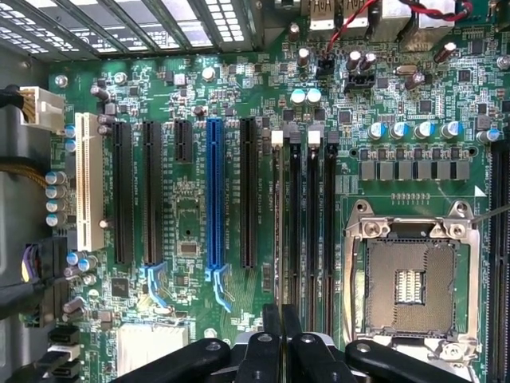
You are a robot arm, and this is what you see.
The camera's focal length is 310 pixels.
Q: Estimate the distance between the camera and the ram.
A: ~19.0cm.
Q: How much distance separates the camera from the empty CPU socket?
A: ~18.5cm.
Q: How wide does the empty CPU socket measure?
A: ~4.7cm.
